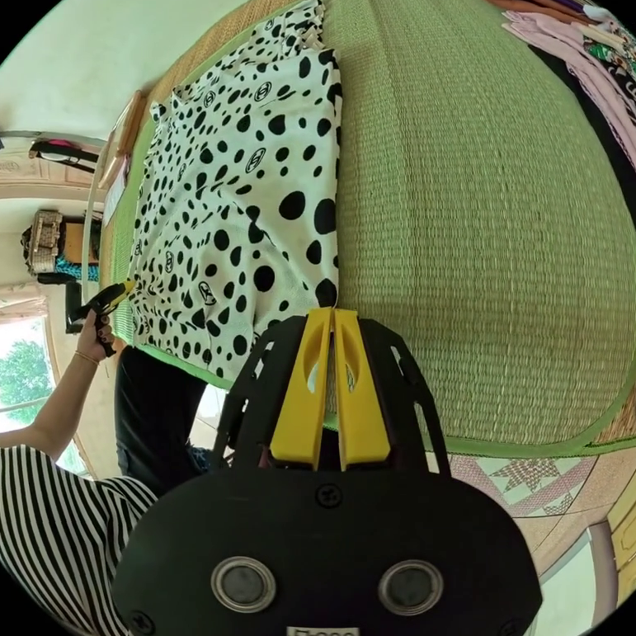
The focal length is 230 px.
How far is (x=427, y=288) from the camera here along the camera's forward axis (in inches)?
6.65

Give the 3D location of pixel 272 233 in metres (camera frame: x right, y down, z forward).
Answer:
(-0.048, -0.088, 0.233)

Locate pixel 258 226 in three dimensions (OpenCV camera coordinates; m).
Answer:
(-0.067, -0.101, 0.241)

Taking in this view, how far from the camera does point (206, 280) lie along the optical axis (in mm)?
311

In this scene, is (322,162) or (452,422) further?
(322,162)

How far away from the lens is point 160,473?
403 mm

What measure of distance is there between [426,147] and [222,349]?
1.096 feet

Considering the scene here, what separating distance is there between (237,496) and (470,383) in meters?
0.179

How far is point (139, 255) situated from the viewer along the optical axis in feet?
1.563

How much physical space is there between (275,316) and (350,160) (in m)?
0.177

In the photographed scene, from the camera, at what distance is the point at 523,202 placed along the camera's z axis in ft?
0.403

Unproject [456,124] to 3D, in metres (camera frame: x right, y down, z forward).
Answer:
(0.120, -0.172, 0.138)

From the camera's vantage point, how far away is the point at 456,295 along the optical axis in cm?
15.9

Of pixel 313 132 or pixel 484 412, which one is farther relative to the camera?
pixel 313 132

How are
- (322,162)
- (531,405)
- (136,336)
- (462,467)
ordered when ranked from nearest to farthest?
(531,405) → (322,162) → (136,336) → (462,467)

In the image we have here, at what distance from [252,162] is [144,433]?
613 millimetres

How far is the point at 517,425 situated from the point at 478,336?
0.086 m

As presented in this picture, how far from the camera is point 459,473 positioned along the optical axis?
669 millimetres

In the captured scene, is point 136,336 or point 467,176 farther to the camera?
point 136,336

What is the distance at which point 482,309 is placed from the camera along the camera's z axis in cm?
14.9

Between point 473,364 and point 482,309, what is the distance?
0.142 ft

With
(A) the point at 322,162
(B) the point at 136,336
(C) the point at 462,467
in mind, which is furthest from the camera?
(C) the point at 462,467

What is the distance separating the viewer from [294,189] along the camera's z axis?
0.226 metres
